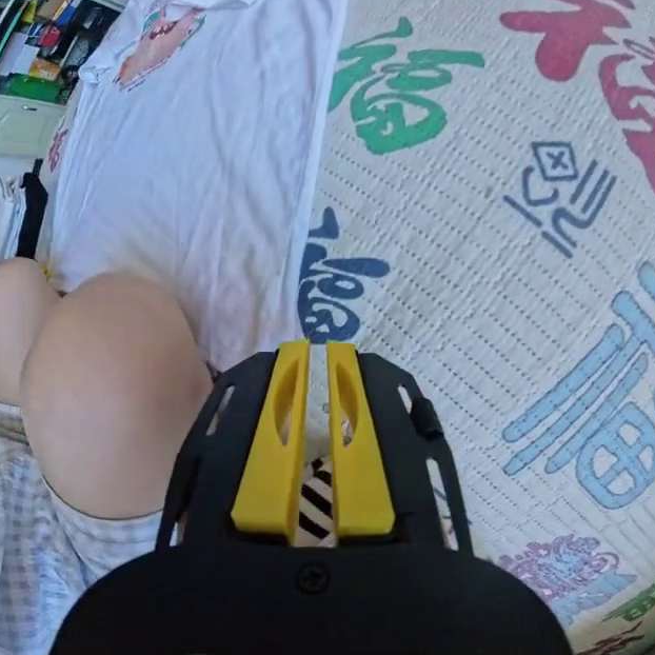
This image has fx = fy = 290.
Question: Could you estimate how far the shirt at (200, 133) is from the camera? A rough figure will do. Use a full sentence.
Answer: Judging by eye, the shirt at (200, 133) is 23 cm from the camera.

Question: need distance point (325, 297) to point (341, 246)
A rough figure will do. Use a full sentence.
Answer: The distance separating point (325, 297) and point (341, 246) is roughly 4 cm.

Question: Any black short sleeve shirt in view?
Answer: no

